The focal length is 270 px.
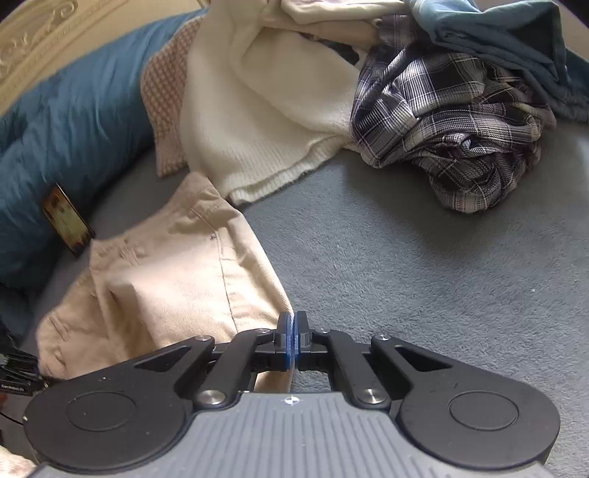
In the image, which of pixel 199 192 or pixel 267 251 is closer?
pixel 267 251

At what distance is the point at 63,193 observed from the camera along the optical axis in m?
0.422

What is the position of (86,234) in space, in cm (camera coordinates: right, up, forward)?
(-42.6, 3.8, 45.3)

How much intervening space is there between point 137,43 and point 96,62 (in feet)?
0.383

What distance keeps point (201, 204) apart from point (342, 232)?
15.6 cm

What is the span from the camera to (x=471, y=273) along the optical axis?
0.162 m

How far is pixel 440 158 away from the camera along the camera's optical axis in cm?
17.4

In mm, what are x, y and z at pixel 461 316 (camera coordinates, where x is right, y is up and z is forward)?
(111, -42, 151)

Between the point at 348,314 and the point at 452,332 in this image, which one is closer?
the point at 452,332

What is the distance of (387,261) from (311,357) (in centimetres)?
12.2

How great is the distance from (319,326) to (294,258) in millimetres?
63

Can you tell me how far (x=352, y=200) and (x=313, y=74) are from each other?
187mm

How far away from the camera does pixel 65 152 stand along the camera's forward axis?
0.406 meters

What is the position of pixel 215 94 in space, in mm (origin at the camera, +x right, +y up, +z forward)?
(-102, 211, 313)

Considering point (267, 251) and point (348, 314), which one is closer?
point (348, 314)

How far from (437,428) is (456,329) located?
0.129m

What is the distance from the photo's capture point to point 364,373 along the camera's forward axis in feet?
0.225

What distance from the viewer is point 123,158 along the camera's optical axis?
0.483 metres

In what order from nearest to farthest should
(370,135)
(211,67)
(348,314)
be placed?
(348,314) < (370,135) < (211,67)

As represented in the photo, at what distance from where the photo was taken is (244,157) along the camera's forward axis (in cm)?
30.0

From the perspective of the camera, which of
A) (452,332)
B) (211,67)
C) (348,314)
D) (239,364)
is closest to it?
(239,364)

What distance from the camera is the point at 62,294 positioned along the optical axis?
417mm

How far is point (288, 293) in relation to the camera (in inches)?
8.33
